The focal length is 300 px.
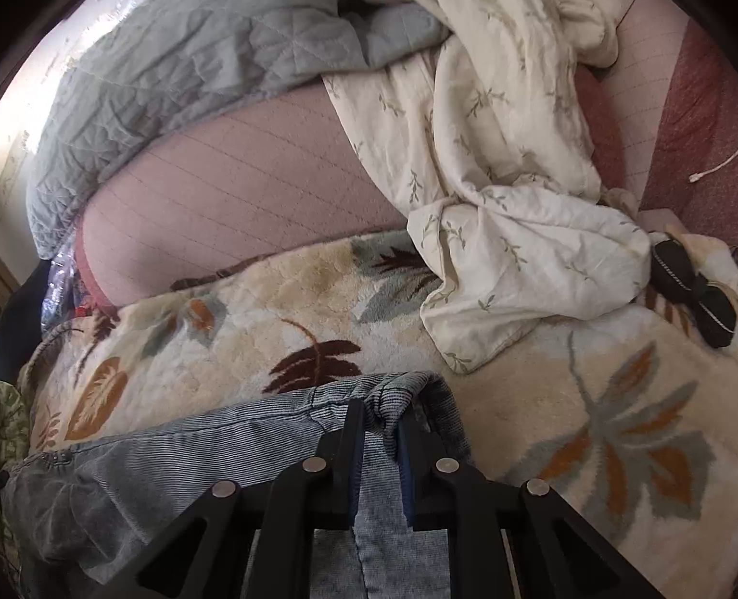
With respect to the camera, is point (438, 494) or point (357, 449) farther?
point (357, 449)

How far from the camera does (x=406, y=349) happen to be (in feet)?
0.600

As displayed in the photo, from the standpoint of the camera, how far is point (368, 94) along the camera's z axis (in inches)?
7.80

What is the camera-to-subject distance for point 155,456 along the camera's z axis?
0.154 metres

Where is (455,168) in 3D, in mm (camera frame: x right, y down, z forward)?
(59, -92, 184)

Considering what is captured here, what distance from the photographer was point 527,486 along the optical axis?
0.059 metres

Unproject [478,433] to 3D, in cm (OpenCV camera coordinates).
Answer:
(5.8, 7.0, 13.7)

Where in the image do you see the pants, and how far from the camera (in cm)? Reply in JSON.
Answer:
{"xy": [203, 458], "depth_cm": 14.9}

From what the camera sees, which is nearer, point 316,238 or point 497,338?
point 497,338

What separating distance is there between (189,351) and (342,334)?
15.2 cm

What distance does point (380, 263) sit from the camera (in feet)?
0.772

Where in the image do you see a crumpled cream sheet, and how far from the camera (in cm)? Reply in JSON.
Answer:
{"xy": [492, 193], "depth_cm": 17.8}

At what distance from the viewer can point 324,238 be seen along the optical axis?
0.266 meters

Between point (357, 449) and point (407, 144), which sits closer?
point (357, 449)

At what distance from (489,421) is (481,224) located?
0.118 metres

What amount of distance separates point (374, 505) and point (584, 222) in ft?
0.689

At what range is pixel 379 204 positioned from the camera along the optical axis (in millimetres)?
250

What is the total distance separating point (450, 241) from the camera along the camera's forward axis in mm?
184

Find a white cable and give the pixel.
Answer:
[729, 160]

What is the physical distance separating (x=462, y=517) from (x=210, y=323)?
0.856 feet
